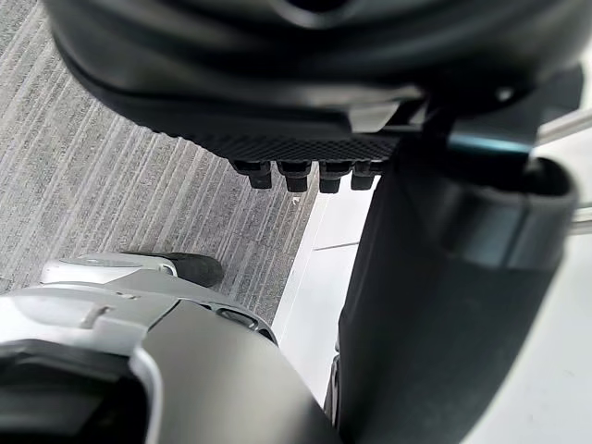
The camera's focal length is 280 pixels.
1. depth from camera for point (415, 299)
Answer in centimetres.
4.8
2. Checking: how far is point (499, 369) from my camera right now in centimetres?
4.7
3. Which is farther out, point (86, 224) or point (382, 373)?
point (86, 224)
